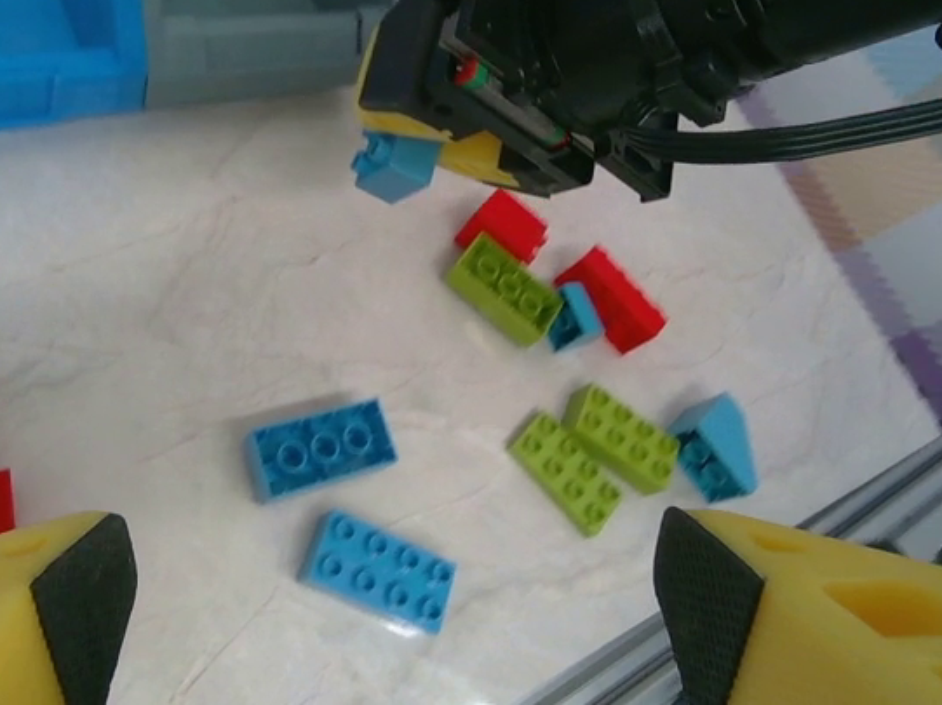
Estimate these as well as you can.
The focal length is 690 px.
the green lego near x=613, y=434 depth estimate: 36.9 centimeters
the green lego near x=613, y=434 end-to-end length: 6.8 centimeters
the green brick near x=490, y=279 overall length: 6.3 centimeters
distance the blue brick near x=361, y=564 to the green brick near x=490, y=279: 17.1 centimeters
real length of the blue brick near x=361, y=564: 6.5 centimeters
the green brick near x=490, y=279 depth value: 38.8 centimeters
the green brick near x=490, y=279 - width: 3.7 centimeters
